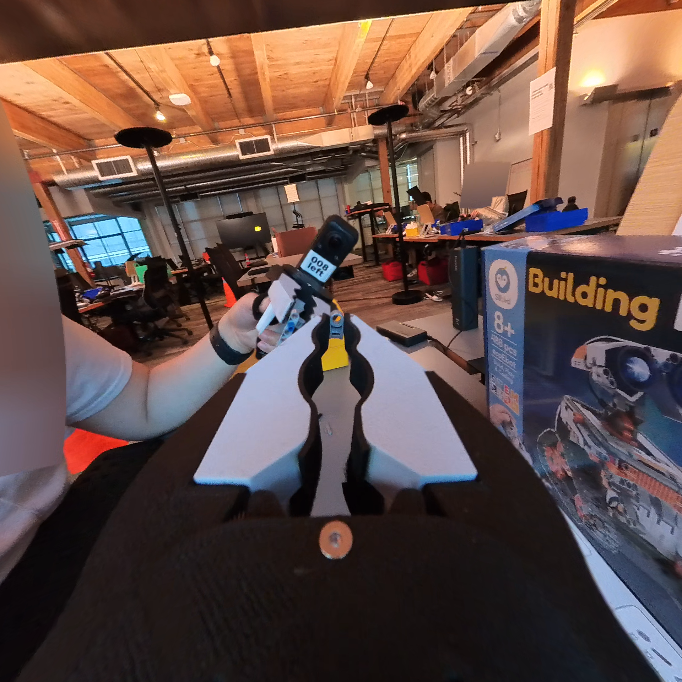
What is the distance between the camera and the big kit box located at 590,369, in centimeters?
18.4 cm

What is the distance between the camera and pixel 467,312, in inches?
25.0 in

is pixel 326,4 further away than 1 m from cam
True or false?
true

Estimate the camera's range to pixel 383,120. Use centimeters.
288.5 cm

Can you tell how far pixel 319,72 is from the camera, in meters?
4.877 m

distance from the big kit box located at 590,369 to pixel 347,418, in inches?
12.0 in

